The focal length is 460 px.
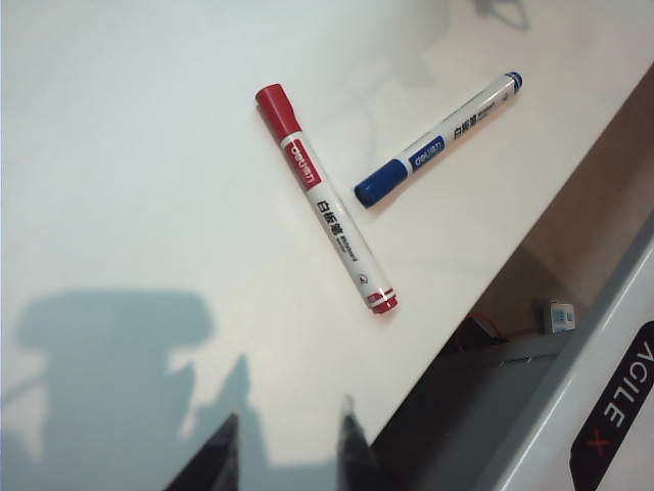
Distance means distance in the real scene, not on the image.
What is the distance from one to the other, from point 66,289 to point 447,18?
29.3cm

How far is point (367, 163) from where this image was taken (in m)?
0.285

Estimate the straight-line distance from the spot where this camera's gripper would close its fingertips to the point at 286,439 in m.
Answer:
0.156

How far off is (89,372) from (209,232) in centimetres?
8.9

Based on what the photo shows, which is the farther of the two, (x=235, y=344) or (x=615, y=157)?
(x=615, y=157)

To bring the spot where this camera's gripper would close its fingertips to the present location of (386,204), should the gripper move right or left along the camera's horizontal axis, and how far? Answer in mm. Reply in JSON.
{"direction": "right", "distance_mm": 40}

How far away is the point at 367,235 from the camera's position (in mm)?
274

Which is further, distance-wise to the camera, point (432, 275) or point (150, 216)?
point (432, 275)

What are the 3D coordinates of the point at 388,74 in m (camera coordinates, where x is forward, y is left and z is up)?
(0.303, -0.035, 0.113)

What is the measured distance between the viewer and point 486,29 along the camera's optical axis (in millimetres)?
333

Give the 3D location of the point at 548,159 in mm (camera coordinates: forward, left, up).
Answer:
(321, -146, 60)

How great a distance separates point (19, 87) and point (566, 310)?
3.653 feet

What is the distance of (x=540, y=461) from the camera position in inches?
10.92

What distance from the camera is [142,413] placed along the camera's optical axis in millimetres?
224

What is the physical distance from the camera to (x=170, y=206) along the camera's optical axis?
0.816 feet

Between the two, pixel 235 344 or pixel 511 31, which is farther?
pixel 511 31

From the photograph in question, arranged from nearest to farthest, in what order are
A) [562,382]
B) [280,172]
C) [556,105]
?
1. [280,172]
2. [562,382]
3. [556,105]

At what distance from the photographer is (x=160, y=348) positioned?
233mm

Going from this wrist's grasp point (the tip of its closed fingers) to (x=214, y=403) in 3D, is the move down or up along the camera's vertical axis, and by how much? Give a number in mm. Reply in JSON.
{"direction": "down", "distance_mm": 41}

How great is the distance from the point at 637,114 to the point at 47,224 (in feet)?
5.037

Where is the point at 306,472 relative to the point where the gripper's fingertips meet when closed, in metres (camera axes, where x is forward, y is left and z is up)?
(0.142, 0.006, -0.077)

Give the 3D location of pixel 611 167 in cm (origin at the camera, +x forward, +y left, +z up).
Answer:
(126.3, -74.6, 21.5)

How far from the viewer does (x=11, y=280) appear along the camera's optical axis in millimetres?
222

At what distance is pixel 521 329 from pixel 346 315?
3.108 feet

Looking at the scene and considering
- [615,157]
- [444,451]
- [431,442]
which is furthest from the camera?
[615,157]

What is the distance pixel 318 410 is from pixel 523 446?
0.438 feet

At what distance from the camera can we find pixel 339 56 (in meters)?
0.296
